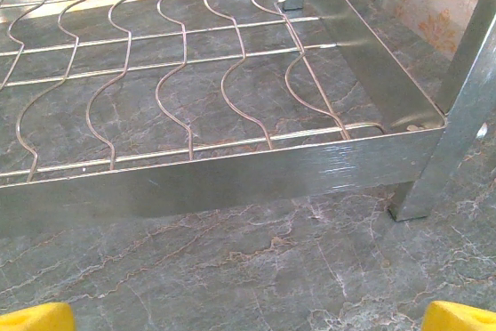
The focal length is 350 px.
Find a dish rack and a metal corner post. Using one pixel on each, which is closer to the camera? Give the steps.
Dish rack: at (161, 97), depth ≈ 26.6 cm
Metal corner post: at (491, 49), depth ≈ 11.8 cm
Depths: 11.8 < 26.6
Closer: metal corner post
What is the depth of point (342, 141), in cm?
12.8
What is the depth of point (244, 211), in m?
0.196
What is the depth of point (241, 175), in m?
0.131
